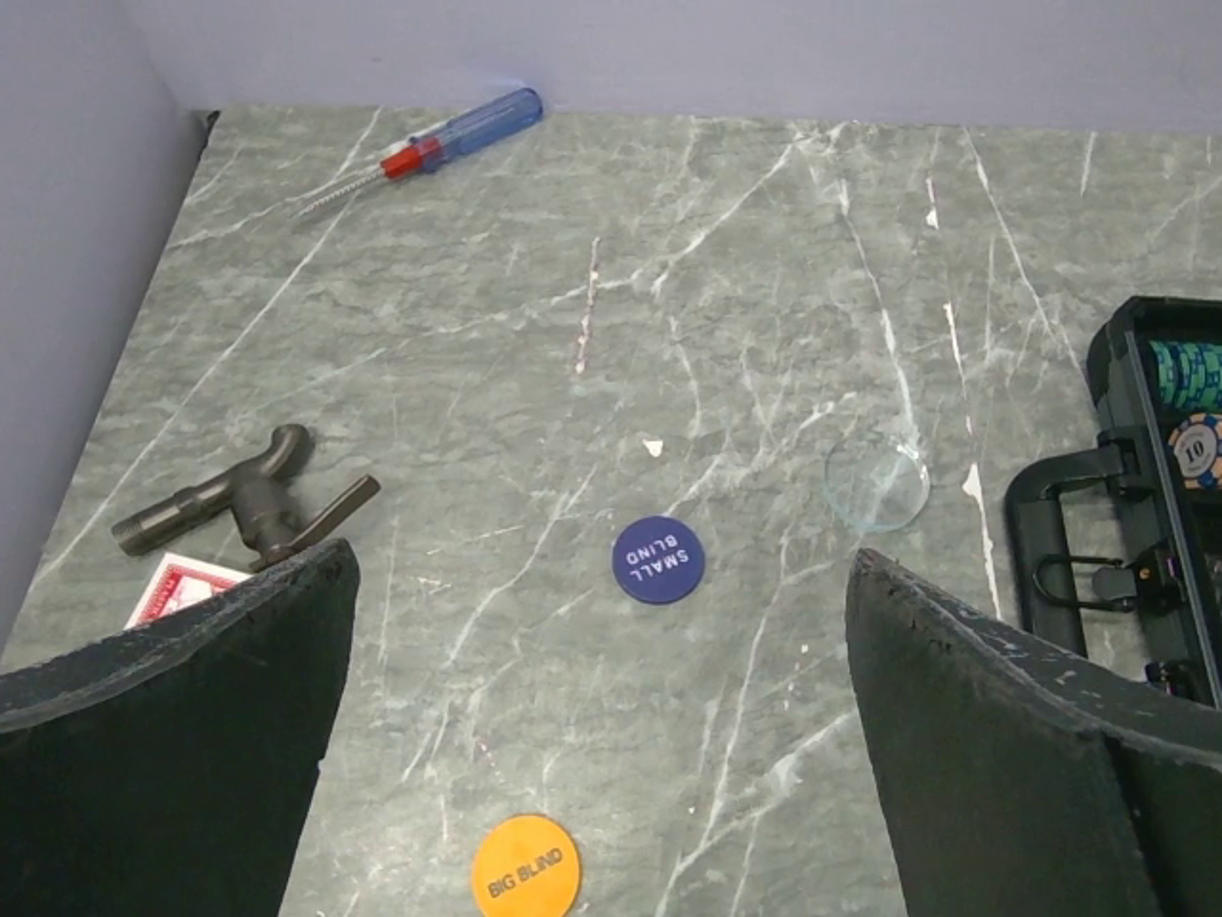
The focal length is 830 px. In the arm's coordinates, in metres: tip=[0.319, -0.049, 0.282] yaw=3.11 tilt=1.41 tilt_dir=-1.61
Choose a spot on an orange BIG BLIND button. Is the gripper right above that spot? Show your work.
Orange BIG BLIND button: pixel (526, 864)
Going straight down, the gripper lands at: (608, 790)
Error right in the picture ≈ -0.036 m
Error up in the picture ≈ -0.032 m
Picture right, in the arm's axes = (cos(yaw), sin(yaw)) = (cos(3.11), sin(3.11)) = (-1.000, 0.032)
Picture up, in the arm's axes = (-sin(yaw), cos(yaw)) = (-0.032, -1.000)
Move = error right × picture right + error up × picture up = -0.036 × (-1.000, 0.032) + (-0.032) × (-0.032, -1.000) = (0.037, 0.031) m
Goal = tip + move = (0.319, -0.049) + (0.037, 0.031) = (0.356, -0.018) m
Length of the move = √(0.037² + 0.031²) = 0.048 m
Lined up (within 0.02 m)? 0.048 ≥ 0.02, so no
